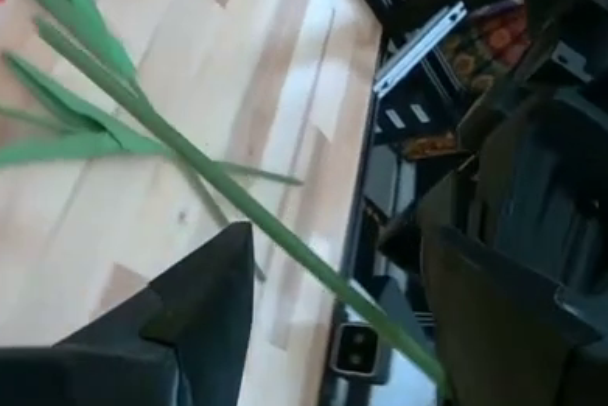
Operator: What's the distance from my viewpoint to the thin green stem seen at (41,122)?
Robot: 27.8 centimetres
Operator: Does the thin green stem seen at (41,122) appear on the right-hand side relative to the gripper?
Robot: No
